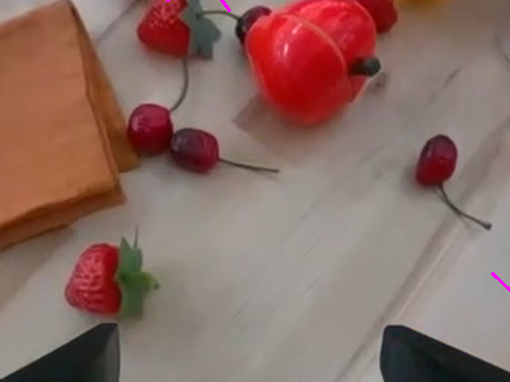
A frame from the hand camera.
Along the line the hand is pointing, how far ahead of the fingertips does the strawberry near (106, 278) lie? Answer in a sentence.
Along where the gripper points, the separation between its tips and the strawberry near (106, 278) is 101 mm.

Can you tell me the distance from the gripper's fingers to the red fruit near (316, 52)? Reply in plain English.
Straight-line range from the fingertips to the red fruit near (316, 52): 161 mm.

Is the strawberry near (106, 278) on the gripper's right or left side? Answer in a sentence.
To grasp the strawberry near (106, 278), the jaws have to slide left.

